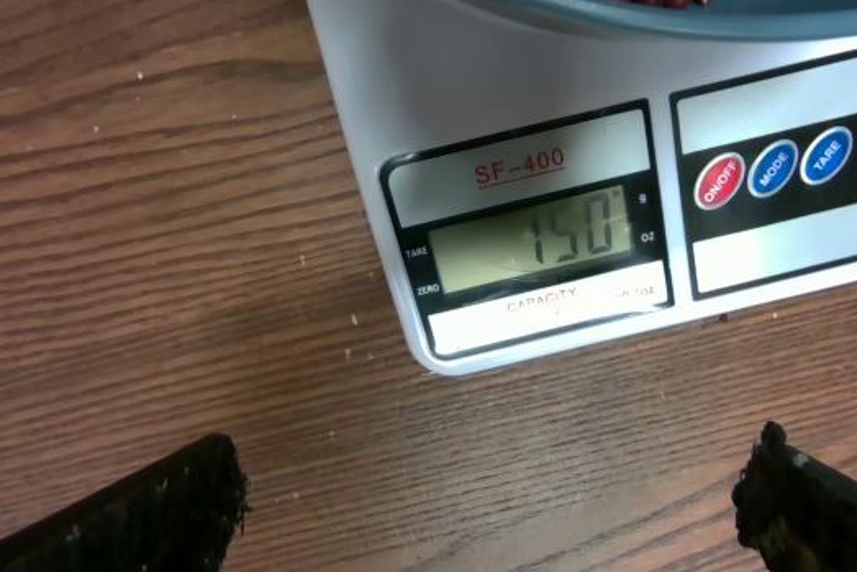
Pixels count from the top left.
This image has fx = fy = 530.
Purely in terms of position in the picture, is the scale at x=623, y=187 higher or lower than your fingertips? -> higher
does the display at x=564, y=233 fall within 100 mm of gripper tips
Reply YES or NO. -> YES
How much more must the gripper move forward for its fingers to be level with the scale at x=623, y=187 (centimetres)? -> 6.3
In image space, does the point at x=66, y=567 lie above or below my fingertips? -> below
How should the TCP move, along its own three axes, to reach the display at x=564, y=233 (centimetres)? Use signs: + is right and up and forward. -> (+1.7, +2.2, +6.0)
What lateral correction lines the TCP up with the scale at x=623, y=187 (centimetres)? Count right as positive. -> +3.2
